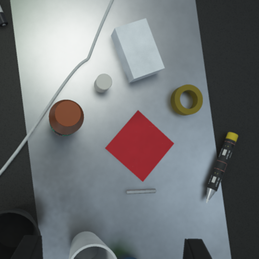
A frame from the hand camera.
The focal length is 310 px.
estimated 3D distance, the block at column 137, row 50 to the cup at column 91, row 252: 32.7 cm.
d(the cylinder at column 102, row 83, the spot at pixel column 108, row 227): 23.2 cm.
the spot at pixel column 108, row 227 depth value: 50.0 cm.
camera range to the tile at column 139, row 145: 51.7 cm.
depth of the spot at pixel column 14, row 42: 48.0 cm.
proximity winner the bottle at column 66, row 117 vs the cylinder at column 102, row 83: The bottle.
distance from the tile at column 139, row 145 to the bottle at column 66, row 117: 18.7 cm.
